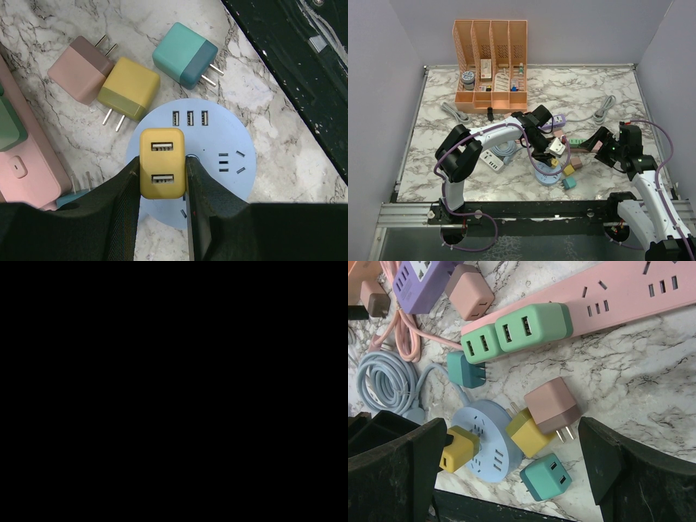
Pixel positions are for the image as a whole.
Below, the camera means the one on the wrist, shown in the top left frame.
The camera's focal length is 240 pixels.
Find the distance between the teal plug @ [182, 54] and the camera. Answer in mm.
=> Roughly 201 millimeters
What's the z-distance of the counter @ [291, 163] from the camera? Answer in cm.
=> Roughly 22.5 centimeters
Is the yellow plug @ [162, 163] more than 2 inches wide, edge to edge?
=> No
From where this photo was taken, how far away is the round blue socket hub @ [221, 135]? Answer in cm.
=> Roughly 19.6 centimeters
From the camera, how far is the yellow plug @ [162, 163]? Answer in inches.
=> Roughly 5.2 inches
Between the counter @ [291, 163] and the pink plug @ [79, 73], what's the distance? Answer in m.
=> Roughly 0.210 meters
